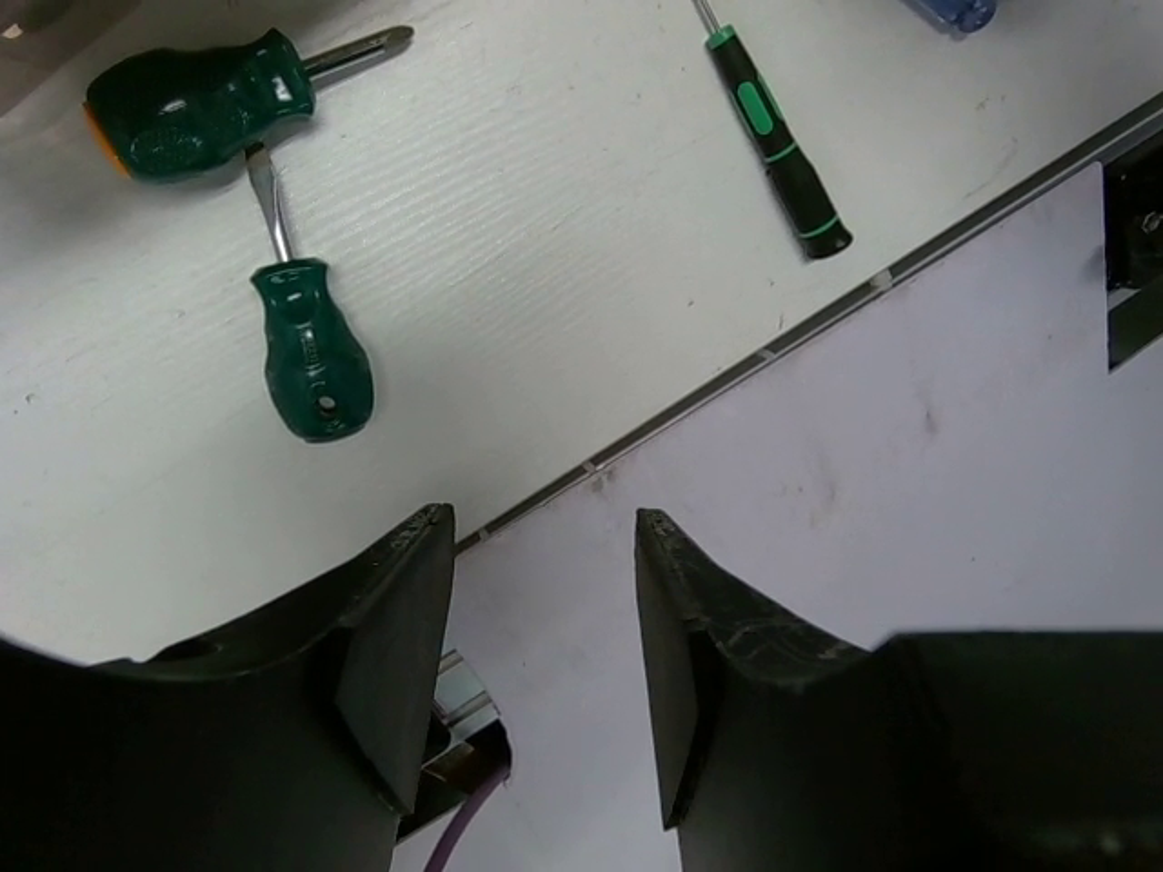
The handle @ (x=317, y=364): how wide (mm)? A rough figure will do.
Answer:
approximately 30 mm
how long the handle @ (x=317, y=364) in real life
Measure in mm. A rough figure will do.
Answer:
approximately 57 mm
Looking at this photo, is the handle @ (x=317, y=364) or the slim dark-handled screwdriver @ (x=813, y=217) farther from where the picture was taken?
Answer:
the slim dark-handled screwdriver
